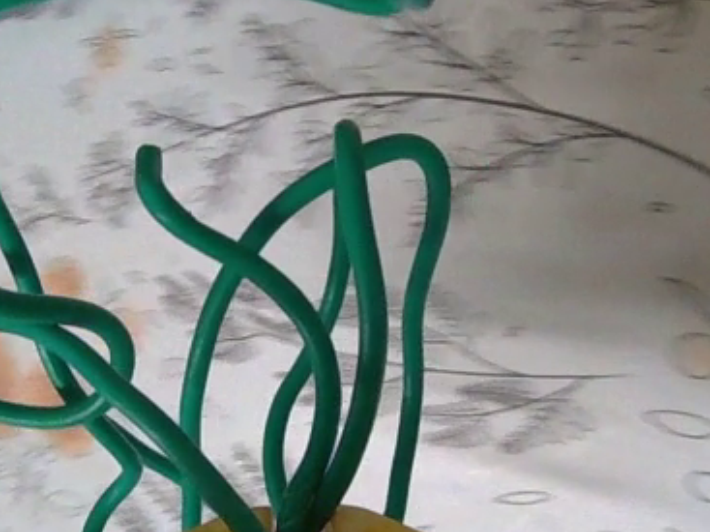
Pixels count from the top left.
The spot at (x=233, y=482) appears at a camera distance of 19.0 cm.
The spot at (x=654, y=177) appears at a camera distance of 13.0 cm.
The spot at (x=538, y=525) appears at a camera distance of 14.9 cm.
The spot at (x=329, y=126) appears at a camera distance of 15.9 cm.
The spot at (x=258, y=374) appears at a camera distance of 18.0 cm.
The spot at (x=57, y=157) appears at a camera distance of 20.5 cm.
